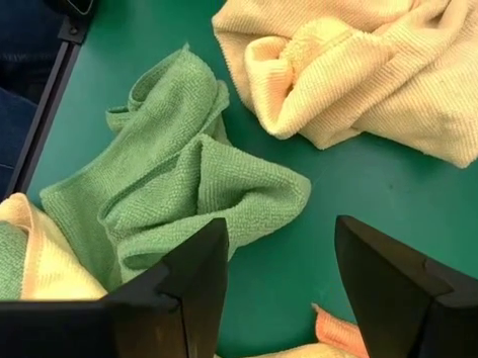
(1) Project the fingertip-to-green tray at (411, 202) vector onto the approach axis: how long is it in centimetres? Roughly is fine. Just the number.
Solution: 11
(2) Is the green tray at (411, 202) right of the gripper or left of it?
Solution: right
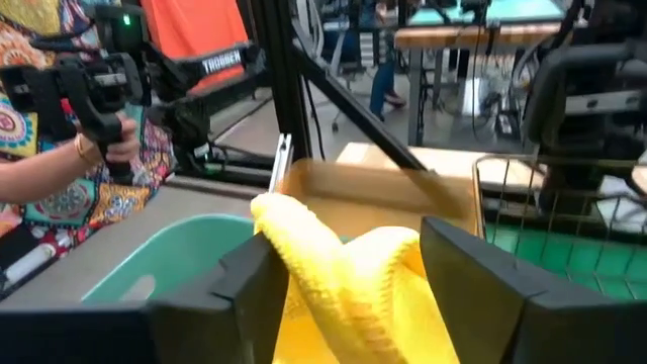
(3) Project the fingertip-to-teal basket at (161, 257) vector onto the approach axis: how long is it in centimetres? Roughly is fine. Just the number.
Solution: 17
(4) Is the teal basket at (161, 257) right of the gripper or left of it?
Solution: left
